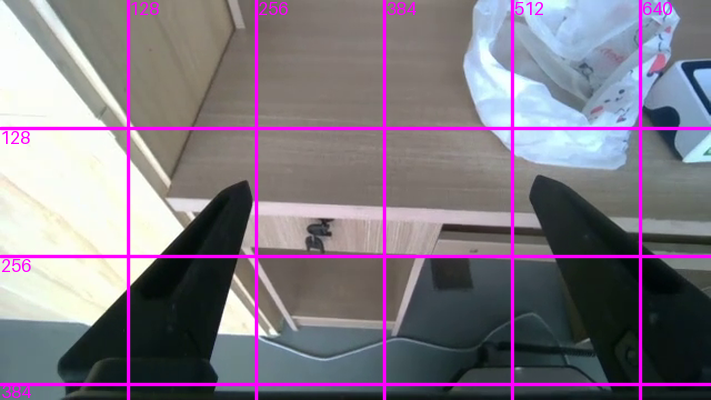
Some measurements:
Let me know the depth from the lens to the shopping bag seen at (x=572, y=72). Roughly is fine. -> It's roughly 0.51 metres from the lens.
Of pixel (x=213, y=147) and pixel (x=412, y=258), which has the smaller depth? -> Pixel (x=213, y=147) sits closer.
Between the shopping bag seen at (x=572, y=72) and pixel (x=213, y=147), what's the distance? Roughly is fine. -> ~0.50 metres
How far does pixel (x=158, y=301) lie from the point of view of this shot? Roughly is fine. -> That's 0.08 metres.
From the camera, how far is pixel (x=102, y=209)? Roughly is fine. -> Roughly 0.44 metres from the viewpoint.
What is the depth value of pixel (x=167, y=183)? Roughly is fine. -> The depth is 0.41 metres.
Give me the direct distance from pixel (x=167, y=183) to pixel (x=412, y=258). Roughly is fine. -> They're about 0.39 metres apart.
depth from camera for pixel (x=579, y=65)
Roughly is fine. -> Approximately 0.52 metres.
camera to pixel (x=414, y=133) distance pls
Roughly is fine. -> That's 0.45 metres.
